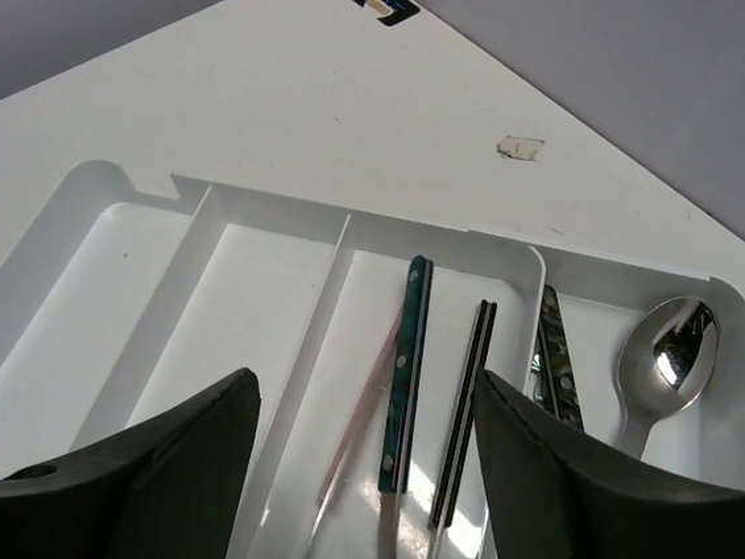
Prompt: How far laterally do the gripper fingers have to travel to be aligned with the silver utensil seen at (666, 363)? (Unit: inches) Roughly is fine.
Response: 5 inches right

Prompt: Along the approach direction, how far must the gripper still advance to reach the silver utensil seen at (666, 363)? (Unit: inches) Roughly is fine.
Response: 2 inches

